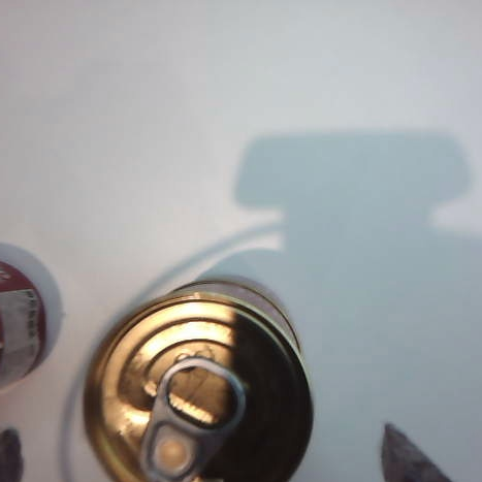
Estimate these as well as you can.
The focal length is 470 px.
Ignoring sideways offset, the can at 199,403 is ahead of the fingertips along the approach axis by 14 mm.
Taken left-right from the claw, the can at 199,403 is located 2 mm to the left.
